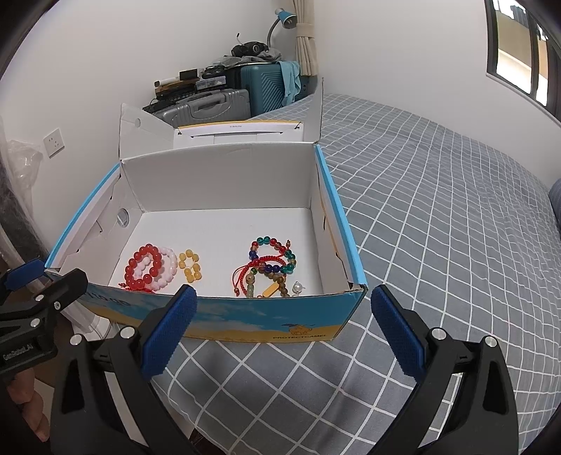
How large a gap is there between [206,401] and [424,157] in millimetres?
846

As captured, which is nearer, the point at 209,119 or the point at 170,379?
the point at 170,379

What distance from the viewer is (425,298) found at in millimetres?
235

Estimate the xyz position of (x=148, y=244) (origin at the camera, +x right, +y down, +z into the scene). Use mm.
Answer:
(-207, 24, 277)

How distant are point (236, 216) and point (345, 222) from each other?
0.221 m

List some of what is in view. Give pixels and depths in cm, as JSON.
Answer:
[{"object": "checked bed", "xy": [438, 228], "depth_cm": 34.6}]

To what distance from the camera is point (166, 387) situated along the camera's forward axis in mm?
169

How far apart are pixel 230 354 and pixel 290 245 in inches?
6.65

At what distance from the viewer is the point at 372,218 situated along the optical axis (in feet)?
1.166

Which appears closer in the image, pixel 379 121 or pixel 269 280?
pixel 269 280

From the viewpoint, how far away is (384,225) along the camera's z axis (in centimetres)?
34.3

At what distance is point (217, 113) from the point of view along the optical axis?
2.528 feet

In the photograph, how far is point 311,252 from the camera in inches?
11.80

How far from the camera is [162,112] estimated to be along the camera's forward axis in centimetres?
61.1

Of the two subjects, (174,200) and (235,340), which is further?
(174,200)

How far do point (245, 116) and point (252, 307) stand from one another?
0.958 m

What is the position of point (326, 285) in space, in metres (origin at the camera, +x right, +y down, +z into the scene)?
(0.045, 0.064, 0.234)

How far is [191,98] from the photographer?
712 mm
